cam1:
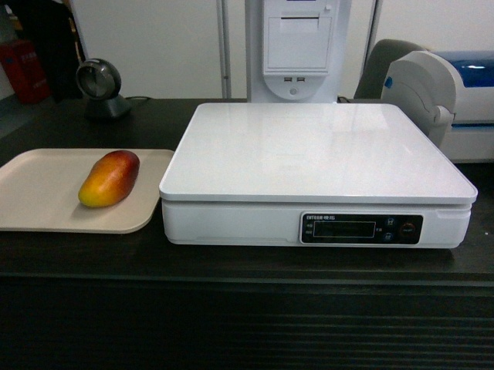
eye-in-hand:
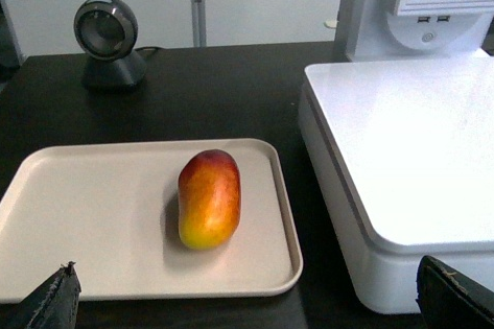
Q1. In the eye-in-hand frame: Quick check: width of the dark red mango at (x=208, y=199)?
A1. 2.3 inches or so.

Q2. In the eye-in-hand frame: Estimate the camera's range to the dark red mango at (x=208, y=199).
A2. It's 14.8 inches away.

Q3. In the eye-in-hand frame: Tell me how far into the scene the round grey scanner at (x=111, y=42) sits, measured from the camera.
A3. 24.9 inches, roughly.

